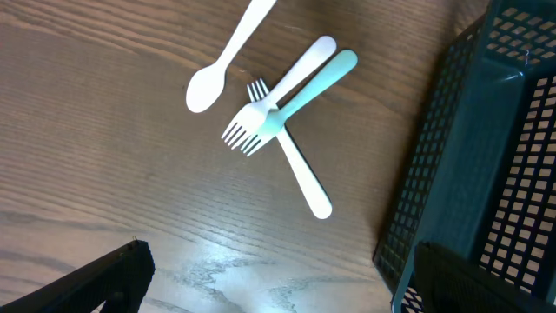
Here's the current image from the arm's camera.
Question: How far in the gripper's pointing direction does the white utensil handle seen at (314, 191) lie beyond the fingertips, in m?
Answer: About 0.19 m.

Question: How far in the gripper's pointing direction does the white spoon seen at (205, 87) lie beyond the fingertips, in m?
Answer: About 0.23 m.

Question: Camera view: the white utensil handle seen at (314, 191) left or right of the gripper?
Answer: Right, that's it.

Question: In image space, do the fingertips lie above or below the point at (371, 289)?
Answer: The fingertips appear above the point at (371, 289) in the picture.

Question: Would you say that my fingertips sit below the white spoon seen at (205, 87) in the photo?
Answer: Yep.

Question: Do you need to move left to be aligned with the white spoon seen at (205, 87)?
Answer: yep

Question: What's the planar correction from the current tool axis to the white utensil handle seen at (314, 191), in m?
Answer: You'd move 0.04 m right and 0.10 m down.

